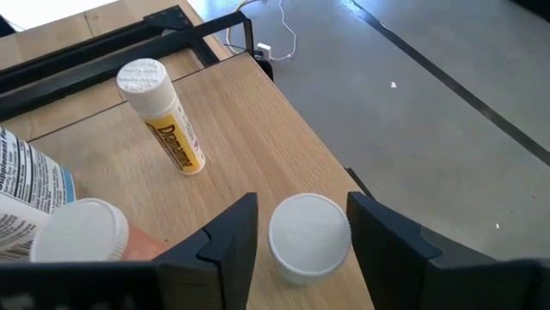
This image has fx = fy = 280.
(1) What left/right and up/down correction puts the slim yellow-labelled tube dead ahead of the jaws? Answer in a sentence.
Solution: It needs 2.3 in to the left and 1.2 in up.
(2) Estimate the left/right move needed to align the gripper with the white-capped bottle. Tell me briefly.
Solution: Looks like 0.1 in to the left.
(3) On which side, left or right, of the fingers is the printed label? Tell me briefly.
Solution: left
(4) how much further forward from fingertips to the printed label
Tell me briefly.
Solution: Around 0.8 in to go.
